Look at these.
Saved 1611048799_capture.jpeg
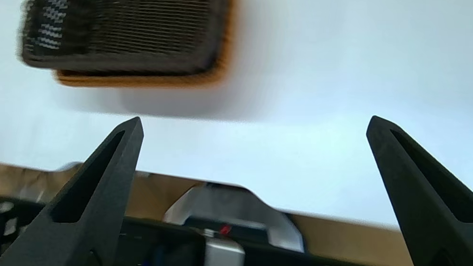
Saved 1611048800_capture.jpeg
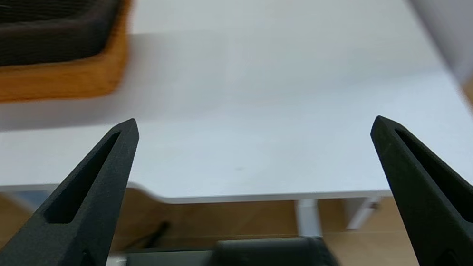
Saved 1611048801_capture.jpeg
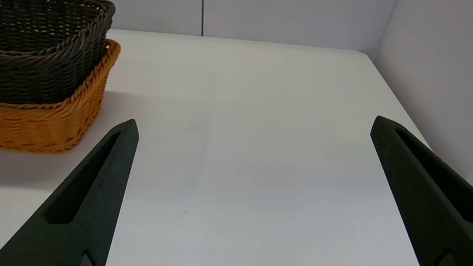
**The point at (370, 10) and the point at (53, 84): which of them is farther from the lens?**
The point at (370, 10), I'd say.

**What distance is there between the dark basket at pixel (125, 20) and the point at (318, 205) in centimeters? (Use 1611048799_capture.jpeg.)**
Roughly 43.2 centimeters.

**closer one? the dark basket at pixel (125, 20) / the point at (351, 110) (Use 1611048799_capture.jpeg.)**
That's the point at (351, 110).

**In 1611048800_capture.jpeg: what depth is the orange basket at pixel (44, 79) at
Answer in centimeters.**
Maybe 40.5 centimeters.

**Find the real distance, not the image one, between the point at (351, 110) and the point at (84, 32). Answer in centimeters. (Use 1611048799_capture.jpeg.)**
That's roughly 45.5 centimeters.

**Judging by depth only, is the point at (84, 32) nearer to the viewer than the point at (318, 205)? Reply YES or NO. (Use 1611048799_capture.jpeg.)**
NO.

